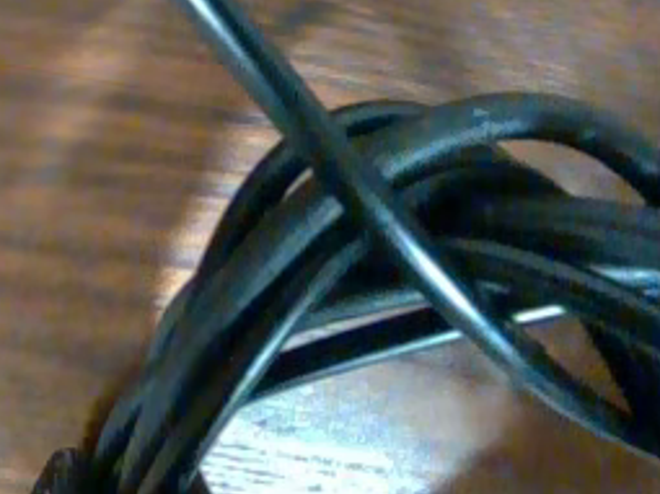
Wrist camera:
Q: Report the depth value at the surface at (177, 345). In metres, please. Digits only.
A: 0.084
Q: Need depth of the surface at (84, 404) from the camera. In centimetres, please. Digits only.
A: 9.6
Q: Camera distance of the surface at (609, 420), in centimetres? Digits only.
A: 10.2
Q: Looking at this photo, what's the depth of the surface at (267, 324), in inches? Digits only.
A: 3.3
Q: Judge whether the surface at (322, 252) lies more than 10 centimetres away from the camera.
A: No.
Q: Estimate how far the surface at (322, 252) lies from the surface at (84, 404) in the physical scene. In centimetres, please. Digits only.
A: 3.5
